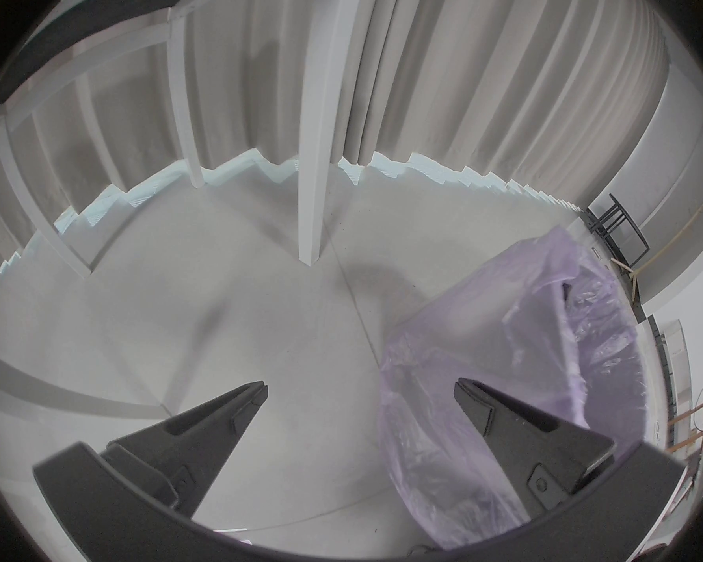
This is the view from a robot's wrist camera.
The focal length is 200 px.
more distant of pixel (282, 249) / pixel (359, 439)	Pixel (282, 249)
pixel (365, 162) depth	52.0 cm
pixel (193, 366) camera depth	22.4 cm
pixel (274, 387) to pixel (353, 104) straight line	58.8 cm
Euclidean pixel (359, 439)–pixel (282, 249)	32.3 cm
